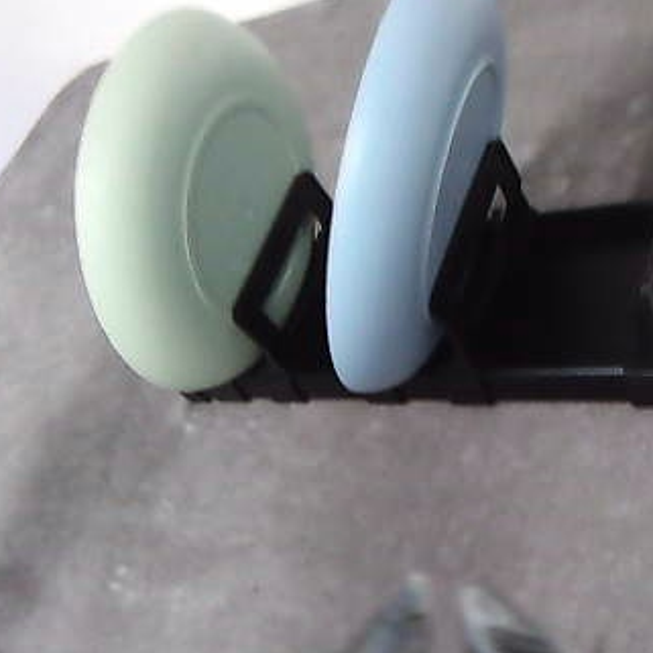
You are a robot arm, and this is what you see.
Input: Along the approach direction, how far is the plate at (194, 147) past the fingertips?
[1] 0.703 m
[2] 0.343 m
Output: 2
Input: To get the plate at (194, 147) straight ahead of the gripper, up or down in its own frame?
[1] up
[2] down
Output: 1
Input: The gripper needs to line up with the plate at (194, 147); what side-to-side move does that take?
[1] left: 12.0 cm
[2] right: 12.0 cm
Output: 1
